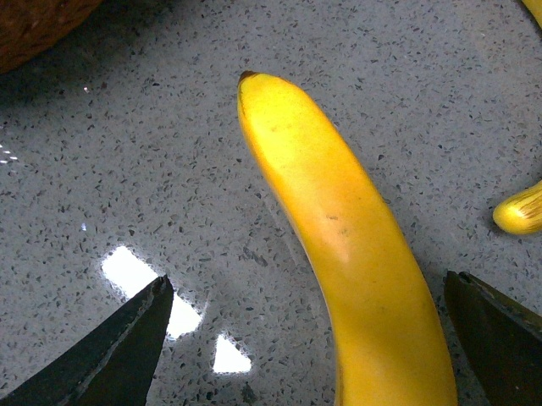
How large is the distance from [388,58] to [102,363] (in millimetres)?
179

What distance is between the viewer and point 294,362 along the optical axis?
0.445 ft

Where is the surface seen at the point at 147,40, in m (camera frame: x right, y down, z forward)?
(-0.065, -0.087, 0.175)

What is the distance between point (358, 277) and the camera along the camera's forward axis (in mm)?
102

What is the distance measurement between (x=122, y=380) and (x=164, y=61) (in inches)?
5.93

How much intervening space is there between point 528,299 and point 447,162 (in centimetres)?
6.7

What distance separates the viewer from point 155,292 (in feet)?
0.29

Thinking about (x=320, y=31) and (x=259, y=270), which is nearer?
(x=259, y=270)

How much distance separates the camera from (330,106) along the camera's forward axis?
0.17 m

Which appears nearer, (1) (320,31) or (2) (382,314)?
(2) (382,314)

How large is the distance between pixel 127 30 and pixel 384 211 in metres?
0.16

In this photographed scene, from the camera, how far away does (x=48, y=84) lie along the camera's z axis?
0.17 metres

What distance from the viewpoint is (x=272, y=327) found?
138mm

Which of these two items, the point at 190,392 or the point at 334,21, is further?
the point at 334,21

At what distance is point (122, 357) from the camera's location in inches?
2.92

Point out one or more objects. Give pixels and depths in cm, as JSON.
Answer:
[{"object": "banana", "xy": [339, 228], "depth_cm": 10.6}]

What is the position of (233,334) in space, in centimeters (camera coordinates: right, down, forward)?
(-1.6, 5.2, 13.7)

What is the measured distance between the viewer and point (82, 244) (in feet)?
0.47
